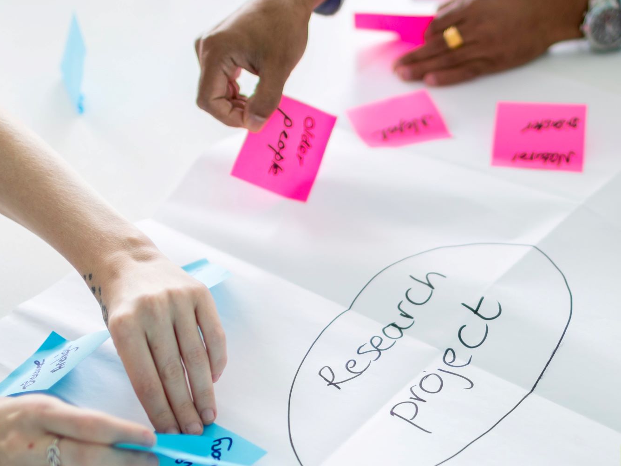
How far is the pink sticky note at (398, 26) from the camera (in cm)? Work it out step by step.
Endpoints: (354, 25), (426, 30)
Real size ≈ 10.3 cm
Apparent size = sqrt((426 - 354)^2 + (30 - 25)^2) = 72 px
Focal length ≈ 810 px
Distance = focal length * real size / apparent size = 810 * 10.3 / 72 = 115.9 cm
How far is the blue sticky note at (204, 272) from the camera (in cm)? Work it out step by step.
Endpoints: (181, 266), (226, 274)
Real size ≈ 4.7 cm
Apparent size = sqrt((226 - 181)^2 + (274 - 266)^2) = 46 px
Distance = focal length * real size / apparent size = 810 * 4.7 / 46 = 82.8 cm
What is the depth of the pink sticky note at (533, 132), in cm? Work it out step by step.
Endpoints: (493, 136), (585, 136)
Real size ≈ 11.3 cm
Apparent size = 585 - 493 = 92 px
Distance = focal length * real size / apparent size = 810 * 11.3 / 92 = 99.5 cm
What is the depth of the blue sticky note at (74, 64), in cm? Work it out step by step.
Endpoints: (75, 15), (74, 106)
Real size ≈ 11.9 cm
Apparent size = sqrt((75 - 74)^2 + (106 - 15)^2) = 91 px
Distance = focal length * real size / apparent size = 810 * 11.9 / 91 = 105.9 cm
